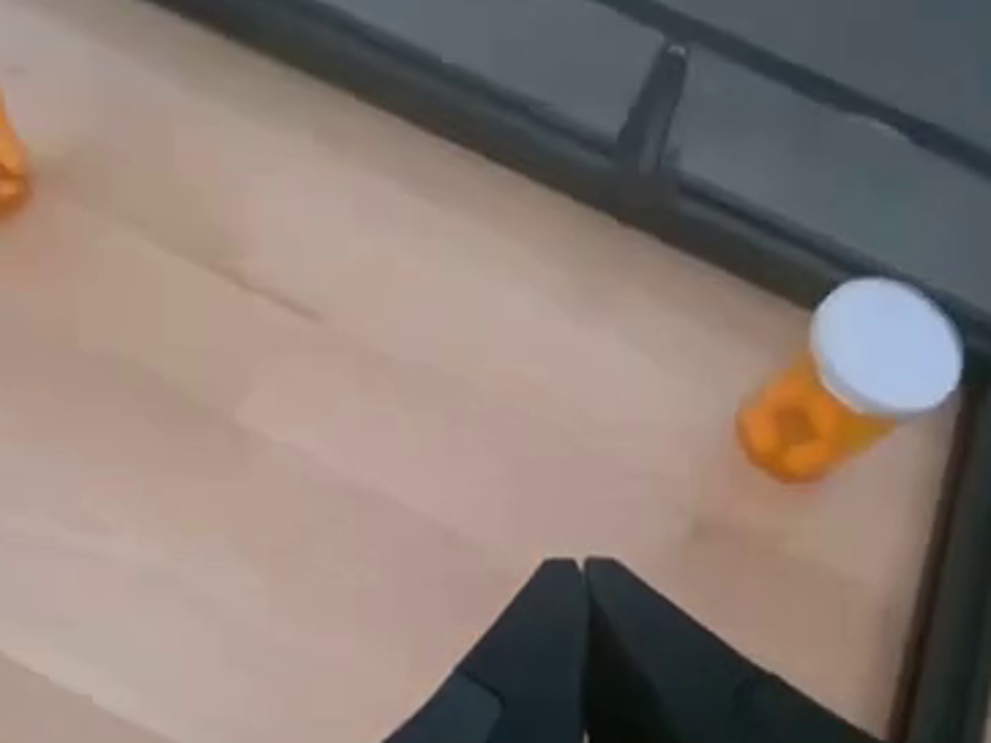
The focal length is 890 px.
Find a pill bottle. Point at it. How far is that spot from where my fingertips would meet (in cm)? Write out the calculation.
Where the fingertips would meet: at (568, 615), depth ≈ 10.9 cm
Pill bottle: at (877, 370), depth ≈ 26.5 cm
Ahead = object depth - fingertip depth = 26.5 - 10.9 = 15.6 cm
Right of the fingertips ≈ 10.8 cm
Down from the fingertips ≈ -4.7 cm
Total distance = √(ahead² + right² + down²) = √(15.6² + 10.8² + (-4.7)²) = 19.5 cm
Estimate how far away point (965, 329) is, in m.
0.333
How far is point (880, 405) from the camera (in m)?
0.262
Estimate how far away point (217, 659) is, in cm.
26.1
